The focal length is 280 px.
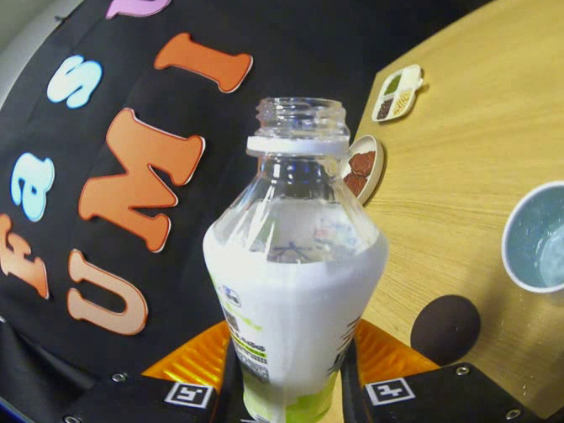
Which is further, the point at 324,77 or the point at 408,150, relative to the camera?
the point at 324,77

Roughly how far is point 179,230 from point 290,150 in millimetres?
685

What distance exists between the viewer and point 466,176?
35.0 cm

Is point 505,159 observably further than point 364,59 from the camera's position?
No

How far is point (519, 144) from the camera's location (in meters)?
0.263

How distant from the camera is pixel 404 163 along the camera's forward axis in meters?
0.502

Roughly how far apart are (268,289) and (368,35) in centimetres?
106.5

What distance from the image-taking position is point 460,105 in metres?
0.395

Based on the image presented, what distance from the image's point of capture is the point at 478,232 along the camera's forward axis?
297 mm

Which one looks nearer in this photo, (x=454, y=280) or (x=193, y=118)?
(x=454, y=280)

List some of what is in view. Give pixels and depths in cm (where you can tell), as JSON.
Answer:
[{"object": "dark round coaster", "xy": [445, 329], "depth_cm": 27.8}, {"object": "small round plate", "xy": [364, 167], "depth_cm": 60.5}, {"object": "divided dish", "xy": [397, 92], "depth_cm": 59.3}, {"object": "plastic bottle", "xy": [292, 267], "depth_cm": 7.2}, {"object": "white mug", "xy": [556, 240]}]

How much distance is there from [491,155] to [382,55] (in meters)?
0.713

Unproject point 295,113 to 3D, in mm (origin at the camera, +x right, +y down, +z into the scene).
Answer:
(4, -35, 80)

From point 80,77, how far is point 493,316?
1201mm

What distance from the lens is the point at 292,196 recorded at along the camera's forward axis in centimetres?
8.2

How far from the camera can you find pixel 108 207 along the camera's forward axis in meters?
0.663

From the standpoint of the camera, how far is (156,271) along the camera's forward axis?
0.699 m

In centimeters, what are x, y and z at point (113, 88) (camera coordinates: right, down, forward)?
(-52.3, -42.6, 65.3)
